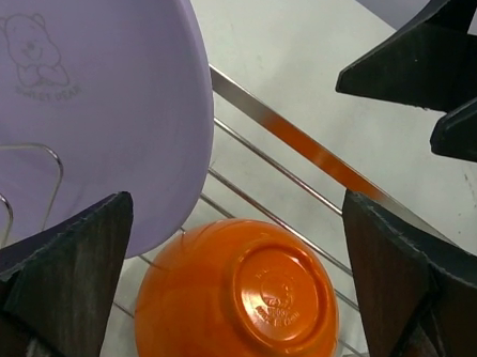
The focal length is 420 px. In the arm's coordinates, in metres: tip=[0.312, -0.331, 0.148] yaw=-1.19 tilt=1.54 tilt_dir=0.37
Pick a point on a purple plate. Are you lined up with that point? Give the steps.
Purple plate: pixel (49, 6)
Where the gripper would land, going straight down: (178, 292)
Gap right in the picture ≈ -0.084 m
Gap up in the picture ≈ 0.072 m
Picture right, in the arm's axes = (cos(yaw), sin(yaw)) = (cos(-1.19), sin(-1.19)) = (0.372, -0.928)
Picture up, in the arm's axes = (-sin(yaw), cos(yaw)) = (0.928, 0.372)
Move = gap right * picture right + gap up * picture up = -0.084 * (0.372, -0.928) + 0.072 * (0.928, 0.372) = (0.036, 0.105) m
New position = tip + move = (0.312, -0.331) + (0.036, 0.105) = (0.348, -0.226) m
Distance to move = sqrt(0.036^2 + 0.105^2) = 0.111 m
Lined up (within 0.02 m)? 0.111 >= 0.02, so no
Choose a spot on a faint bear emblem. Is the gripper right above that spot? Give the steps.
Faint bear emblem: pixel (32, 49)
Where the gripper would land, going straight down: (178, 292)
Gap right in the picture ≈ -0.090 m
Gap up in the picture ≈ 0.073 m
Picture right, in the arm's axes = (cos(yaw), sin(yaw)) = (cos(-1.19), sin(-1.19)) = (0.372, -0.928)
Picture up, in the arm's axes = (-sin(yaw), cos(yaw)) = (0.928, 0.372)
Move = gap right * picture right + gap up * picture up = -0.090 * (0.372, -0.928) + 0.073 * (0.928, 0.372) = (0.034, 0.111) m
New position = tip + move = (0.312, -0.331) + (0.034, 0.111) = (0.346, -0.220) m
Distance to move = sqrt(0.034^2 + 0.111^2) = 0.116 m
Lined up (within 0.02 m)? 0.116 >= 0.02, so no
